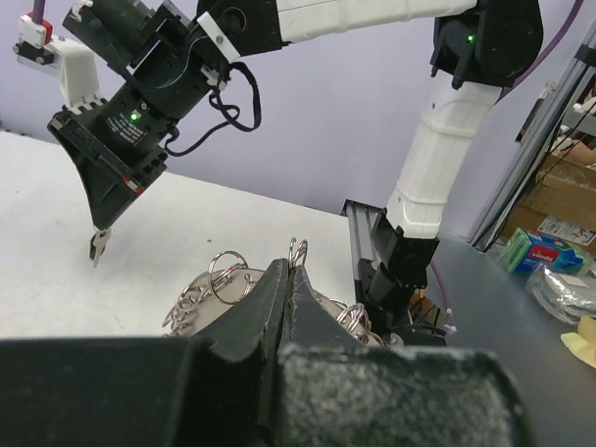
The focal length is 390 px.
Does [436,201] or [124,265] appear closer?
[436,201]

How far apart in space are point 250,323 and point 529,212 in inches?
37.81

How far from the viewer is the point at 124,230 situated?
580mm

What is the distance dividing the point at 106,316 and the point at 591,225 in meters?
0.992

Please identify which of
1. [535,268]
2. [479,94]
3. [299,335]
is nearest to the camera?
[299,335]

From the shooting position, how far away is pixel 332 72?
70.1 cm

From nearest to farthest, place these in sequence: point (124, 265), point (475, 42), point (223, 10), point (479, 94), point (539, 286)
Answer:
point (223, 10), point (475, 42), point (479, 94), point (124, 265), point (539, 286)

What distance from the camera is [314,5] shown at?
30.3 centimetres

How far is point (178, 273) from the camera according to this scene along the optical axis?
1.751ft

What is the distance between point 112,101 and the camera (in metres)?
0.341

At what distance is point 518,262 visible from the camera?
2.457 ft

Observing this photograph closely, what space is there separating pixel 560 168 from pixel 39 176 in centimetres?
110.0

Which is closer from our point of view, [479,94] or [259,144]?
[479,94]

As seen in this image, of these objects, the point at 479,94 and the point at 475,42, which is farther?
the point at 479,94

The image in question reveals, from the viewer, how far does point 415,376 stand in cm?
3.1

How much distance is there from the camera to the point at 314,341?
7.6 cm

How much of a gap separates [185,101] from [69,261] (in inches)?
11.82

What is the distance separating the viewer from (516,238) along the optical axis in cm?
76.7

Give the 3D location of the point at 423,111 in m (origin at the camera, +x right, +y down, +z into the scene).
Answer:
(0.142, -0.126, 0.432)

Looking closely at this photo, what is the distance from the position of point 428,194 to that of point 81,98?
0.378 meters

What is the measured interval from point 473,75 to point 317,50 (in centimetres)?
38.6

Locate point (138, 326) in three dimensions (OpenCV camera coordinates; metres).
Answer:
(-0.184, 0.120, 0.443)

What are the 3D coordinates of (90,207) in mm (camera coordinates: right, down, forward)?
(-208, -16, 385)
